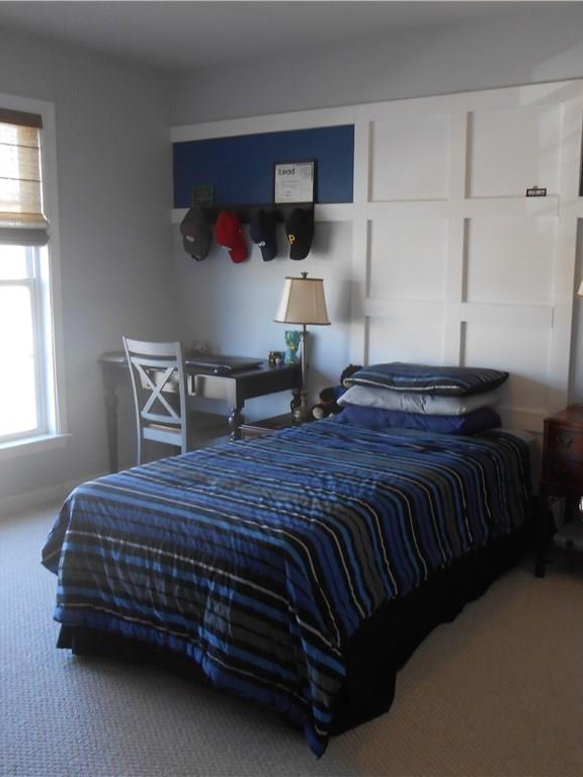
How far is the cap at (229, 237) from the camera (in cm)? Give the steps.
Edge pixels: (222, 210), (240, 263)
Actual size ≈ 32.4 cm
Apparent size = √((240 - 222)² + (263 - 210)²) = 56 px
Focal length ≈ 780 px
Depth = focal length · actual size / apparent size = 780 · 32.4 / 56 = 451.3 cm
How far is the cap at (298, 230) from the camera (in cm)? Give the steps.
Edge pixels: (299, 206), (299, 260)
Actual size ≈ 28.7 cm
Apparent size = 260 - 206 = 54 px
Depth = focal length · actual size / apparent size = 780 · 28.7 / 54 = 414.6 cm
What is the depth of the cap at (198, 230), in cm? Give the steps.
Edge pixels: (196, 205), (197, 261)
Actual size ≈ 33.2 cm
Apparent size = √((197 - 196)² + (261 - 205)²) = 56 px
Depth = focal length · actual size / apparent size = 780 · 33.2 / 56 = 462.4 cm
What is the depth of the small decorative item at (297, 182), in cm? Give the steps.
Edge pixels: (294, 161), (294, 204)
Actual size ≈ 23.0 cm
Apparent size = 204 - 161 = 43 px
Depth = focal length · actual size / apparent size = 780 · 23.0 / 43 = 417.2 cm
